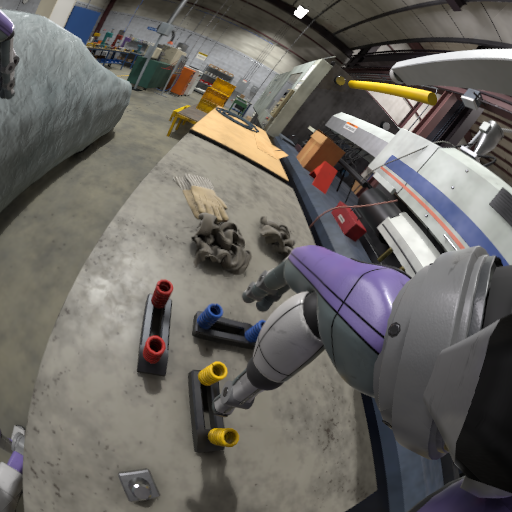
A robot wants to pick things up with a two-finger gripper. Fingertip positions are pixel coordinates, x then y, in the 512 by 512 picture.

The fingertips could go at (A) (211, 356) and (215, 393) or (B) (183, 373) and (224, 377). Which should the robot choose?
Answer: A

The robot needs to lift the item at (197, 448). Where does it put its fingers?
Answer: [[213, 414], [214, 459]]

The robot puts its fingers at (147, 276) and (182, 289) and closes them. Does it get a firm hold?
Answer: No

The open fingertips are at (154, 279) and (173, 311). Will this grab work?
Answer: Yes

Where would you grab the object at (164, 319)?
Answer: [[141, 292], [178, 307]]

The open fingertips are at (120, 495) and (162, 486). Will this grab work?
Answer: Yes

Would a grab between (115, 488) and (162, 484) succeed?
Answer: Yes

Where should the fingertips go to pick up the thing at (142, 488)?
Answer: [[116, 487], [160, 483]]

